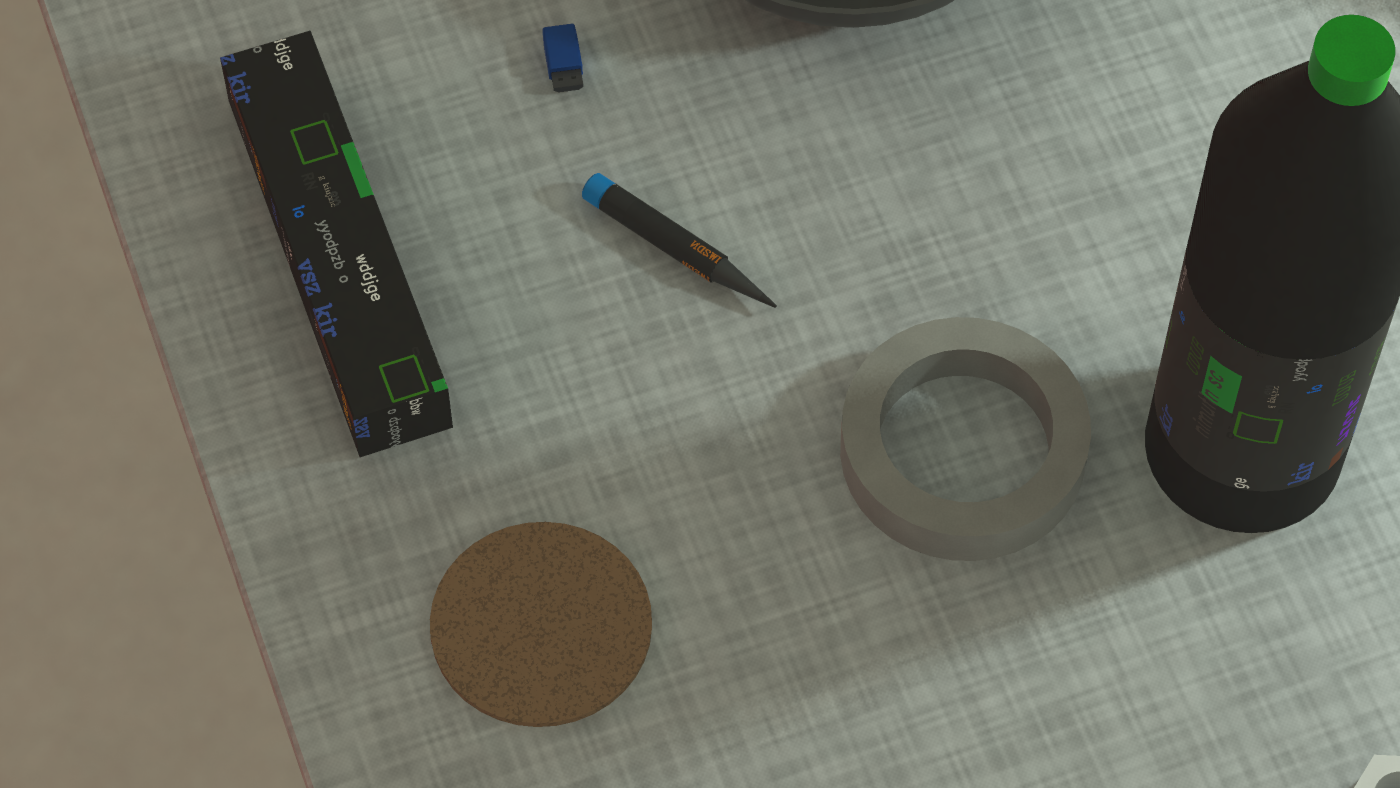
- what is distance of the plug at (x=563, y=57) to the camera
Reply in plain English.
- The image puts the plug at (x=563, y=57) at a depth of 5.6 feet.
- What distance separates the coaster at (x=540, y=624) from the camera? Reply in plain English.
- The range from the camera to the coaster at (x=540, y=624) is 5.2 feet.
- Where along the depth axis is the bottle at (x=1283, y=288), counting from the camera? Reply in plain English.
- The distance between the lens and the bottle at (x=1283, y=288) is 4.7 feet.
